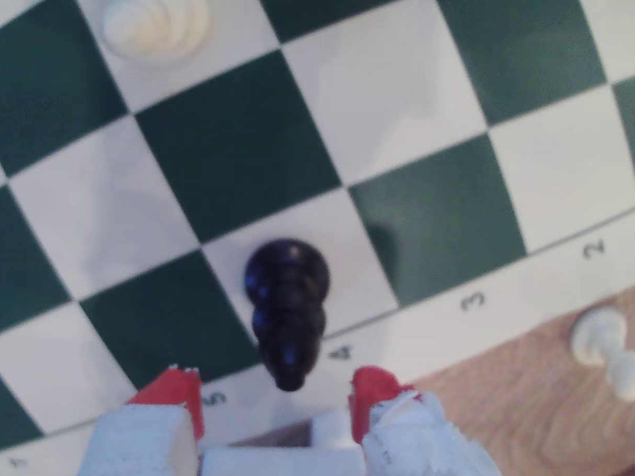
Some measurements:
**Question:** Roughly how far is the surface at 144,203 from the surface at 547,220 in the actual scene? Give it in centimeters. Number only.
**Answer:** 9.9

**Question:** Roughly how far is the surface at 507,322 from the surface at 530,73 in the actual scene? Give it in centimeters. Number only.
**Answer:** 6.7

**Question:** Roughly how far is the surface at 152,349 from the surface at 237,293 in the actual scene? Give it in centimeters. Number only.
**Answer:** 2.9

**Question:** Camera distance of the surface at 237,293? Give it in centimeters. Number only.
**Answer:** 15.7

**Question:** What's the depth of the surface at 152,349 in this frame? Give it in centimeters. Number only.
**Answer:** 16.2

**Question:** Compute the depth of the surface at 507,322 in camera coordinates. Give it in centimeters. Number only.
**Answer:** 16.5

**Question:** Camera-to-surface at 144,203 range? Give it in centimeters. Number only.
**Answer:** 14.7

